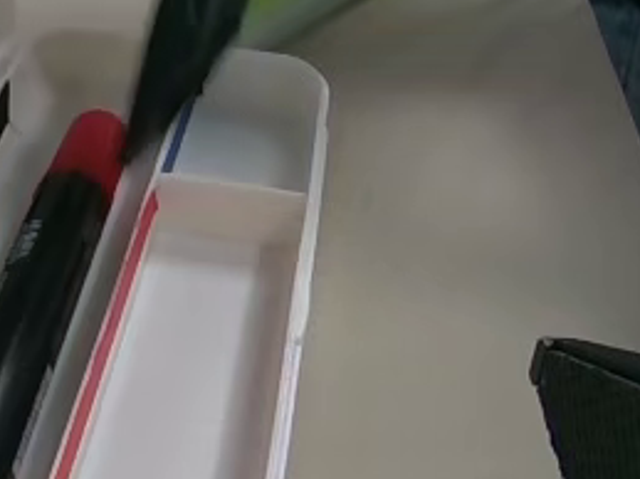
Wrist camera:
Which one is closer up, point x=606, y=359 or the red marker located at x=13, y=327?
Answer: Point x=606, y=359.
Which one is closer up, point x=532, y=272 or point x=537, y=127?
Answer: Point x=532, y=272.
Which one is closer up, point x=206, y=38 or point x=191, y=297?
Answer: Point x=206, y=38.
Tell me the distance from the camera to point x=30, y=292. Measure in centimeters.
Answer: Roughly 19.8 centimetres.
Distance of point x=28, y=228 from the lens (centimeters)?
Answer: Roughly 21.5 centimetres.
